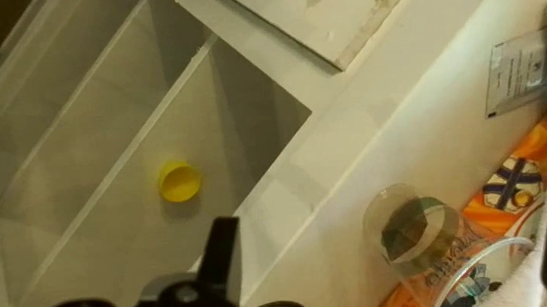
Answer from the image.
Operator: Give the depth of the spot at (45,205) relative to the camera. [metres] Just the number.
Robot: 1.057
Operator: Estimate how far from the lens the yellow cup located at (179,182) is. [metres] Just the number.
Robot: 0.794
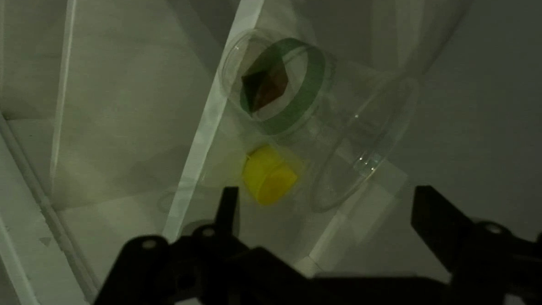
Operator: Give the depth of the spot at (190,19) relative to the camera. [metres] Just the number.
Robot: 0.513
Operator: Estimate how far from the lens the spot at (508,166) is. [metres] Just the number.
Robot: 0.457
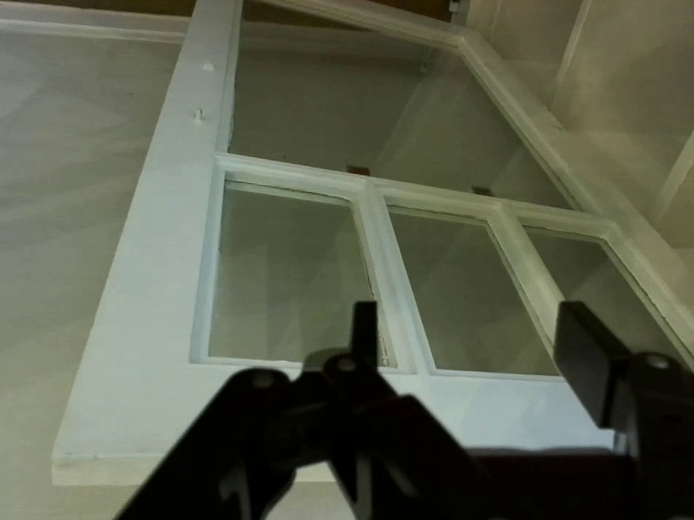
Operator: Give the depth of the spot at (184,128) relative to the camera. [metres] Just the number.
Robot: 0.452
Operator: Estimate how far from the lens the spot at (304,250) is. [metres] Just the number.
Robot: 0.393
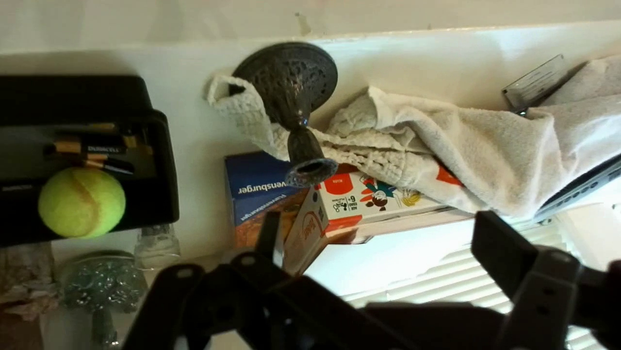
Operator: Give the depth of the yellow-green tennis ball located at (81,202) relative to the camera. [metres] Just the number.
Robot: 0.282
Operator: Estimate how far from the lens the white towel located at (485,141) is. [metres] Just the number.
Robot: 0.372
